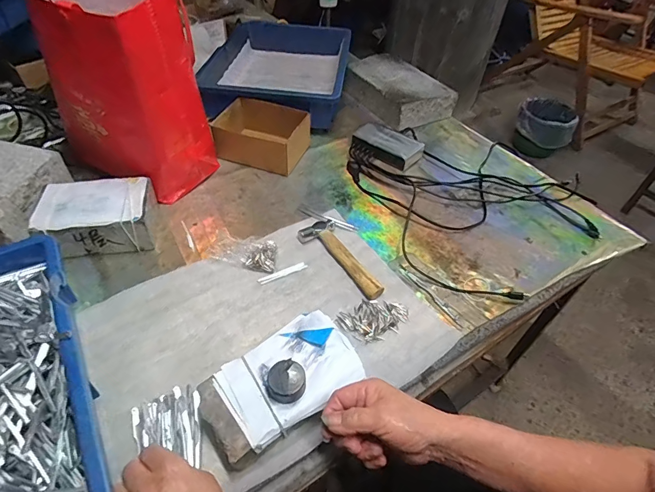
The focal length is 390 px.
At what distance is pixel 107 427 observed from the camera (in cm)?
41.0

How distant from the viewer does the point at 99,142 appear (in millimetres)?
594

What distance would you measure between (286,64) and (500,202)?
626mm

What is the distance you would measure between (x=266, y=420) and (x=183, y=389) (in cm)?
11.4

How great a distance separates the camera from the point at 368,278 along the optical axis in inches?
21.23

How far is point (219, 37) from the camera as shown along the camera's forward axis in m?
1.031

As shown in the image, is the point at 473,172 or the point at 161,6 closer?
the point at 161,6

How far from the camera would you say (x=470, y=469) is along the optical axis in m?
0.343

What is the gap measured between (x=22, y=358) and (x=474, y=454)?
0.435 meters

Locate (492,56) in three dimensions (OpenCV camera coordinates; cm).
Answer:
(76.5, -87.6, 182.6)

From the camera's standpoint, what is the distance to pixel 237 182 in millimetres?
691

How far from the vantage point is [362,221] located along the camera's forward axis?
2.103ft

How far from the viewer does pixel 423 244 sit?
0.610m

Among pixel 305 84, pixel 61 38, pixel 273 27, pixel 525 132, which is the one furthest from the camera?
pixel 525 132

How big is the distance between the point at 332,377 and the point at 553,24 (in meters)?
1.706

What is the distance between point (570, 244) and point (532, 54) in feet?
4.803

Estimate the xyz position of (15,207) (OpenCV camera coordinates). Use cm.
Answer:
(-43.0, -5.3, 54.2)

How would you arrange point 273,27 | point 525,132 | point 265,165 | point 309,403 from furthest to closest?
point 525,132 > point 273,27 > point 265,165 > point 309,403

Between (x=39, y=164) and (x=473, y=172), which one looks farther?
(x=473, y=172)

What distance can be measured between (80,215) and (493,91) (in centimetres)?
177.9

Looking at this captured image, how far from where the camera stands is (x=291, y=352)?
437 mm

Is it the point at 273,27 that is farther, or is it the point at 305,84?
the point at 273,27

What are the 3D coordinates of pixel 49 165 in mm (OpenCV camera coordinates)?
(-413, -120, 586)
